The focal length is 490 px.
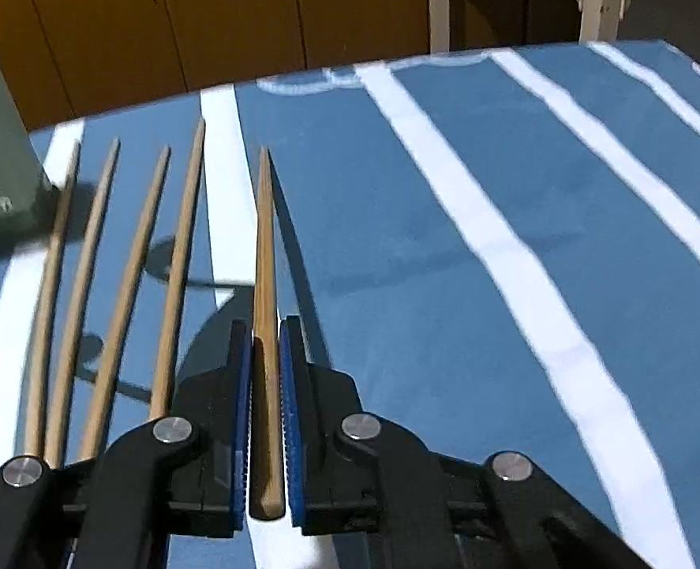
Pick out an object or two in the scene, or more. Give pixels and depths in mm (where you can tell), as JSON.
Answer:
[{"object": "chopstick", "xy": [265, 298]}, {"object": "striped cloth", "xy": [544, 251], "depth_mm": 246}]

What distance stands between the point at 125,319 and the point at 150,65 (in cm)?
132.1

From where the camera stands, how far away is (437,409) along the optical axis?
19.3 cm

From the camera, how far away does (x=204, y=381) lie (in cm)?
9.7

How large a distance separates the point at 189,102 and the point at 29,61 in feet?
3.97

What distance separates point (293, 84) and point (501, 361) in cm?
28.2

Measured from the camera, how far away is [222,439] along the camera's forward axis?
0.267 feet

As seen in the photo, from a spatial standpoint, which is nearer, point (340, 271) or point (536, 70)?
point (340, 271)

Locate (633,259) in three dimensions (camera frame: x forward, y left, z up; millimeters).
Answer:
(238, -158, 8)

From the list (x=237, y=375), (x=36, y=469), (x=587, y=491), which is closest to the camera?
(x=36, y=469)

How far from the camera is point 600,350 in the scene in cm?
20.4

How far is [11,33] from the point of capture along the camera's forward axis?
1022 mm

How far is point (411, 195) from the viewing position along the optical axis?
27.9 centimetres

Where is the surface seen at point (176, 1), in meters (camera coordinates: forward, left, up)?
(1.132, 0.468, 0.788)

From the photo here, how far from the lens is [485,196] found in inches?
10.89

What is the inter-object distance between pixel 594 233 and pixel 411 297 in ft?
0.39

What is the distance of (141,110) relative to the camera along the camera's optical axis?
14.09 inches
